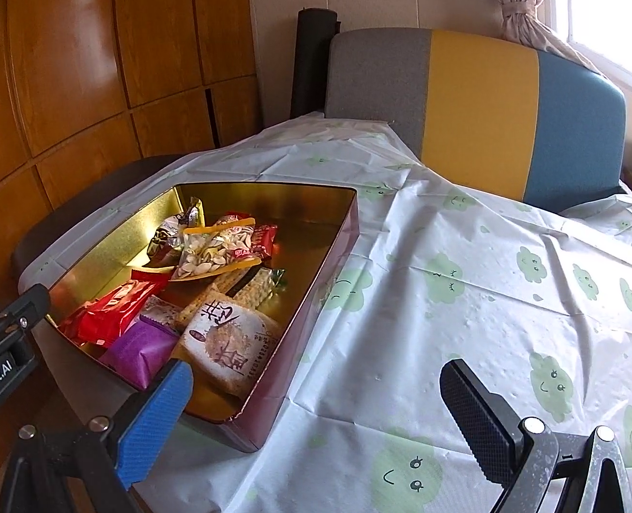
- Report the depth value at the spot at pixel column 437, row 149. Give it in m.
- 0.883 m
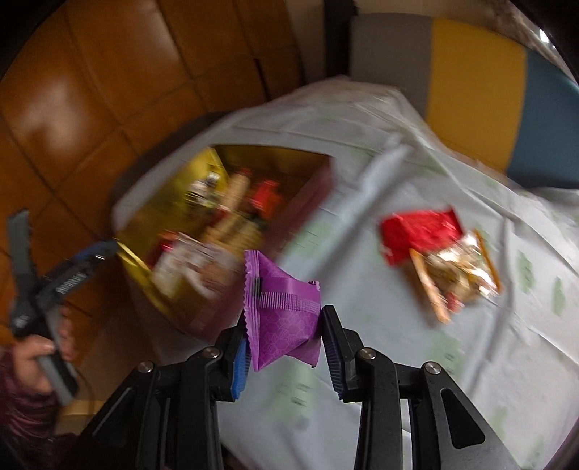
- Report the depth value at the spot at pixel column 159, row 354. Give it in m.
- 0.230 m
